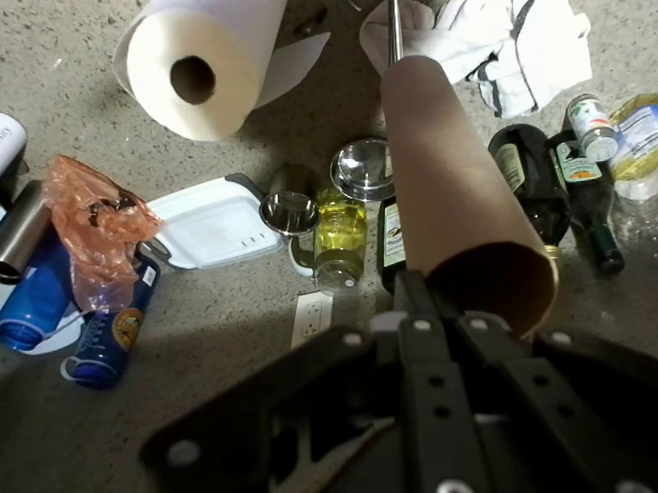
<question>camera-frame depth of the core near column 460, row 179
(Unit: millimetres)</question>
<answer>182 millimetres</answer>
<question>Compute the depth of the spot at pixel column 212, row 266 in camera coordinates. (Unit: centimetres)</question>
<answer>107.5 centimetres</answer>
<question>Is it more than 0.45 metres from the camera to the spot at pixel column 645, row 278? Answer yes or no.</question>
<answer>yes</answer>
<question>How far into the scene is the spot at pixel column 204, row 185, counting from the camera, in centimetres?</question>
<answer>91.7 centimetres</answer>
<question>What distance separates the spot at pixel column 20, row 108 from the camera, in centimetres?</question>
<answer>81.9 centimetres</answer>
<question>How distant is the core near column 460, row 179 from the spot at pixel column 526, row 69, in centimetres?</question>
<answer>55.2 centimetres</answer>
